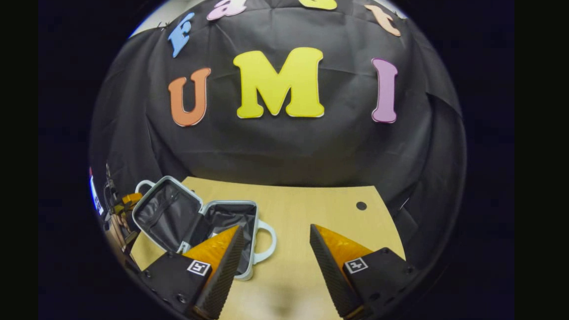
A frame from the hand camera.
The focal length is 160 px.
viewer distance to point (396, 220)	84.4 cm.
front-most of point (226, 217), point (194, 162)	Point (226, 217).
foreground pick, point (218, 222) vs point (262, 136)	Point (218, 222).
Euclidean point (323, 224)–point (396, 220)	77.2 cm.
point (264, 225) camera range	52.3 cm.
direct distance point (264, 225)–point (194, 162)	62.3 cm.
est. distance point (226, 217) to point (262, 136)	42.2 cm.
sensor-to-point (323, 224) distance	53.9 cm.
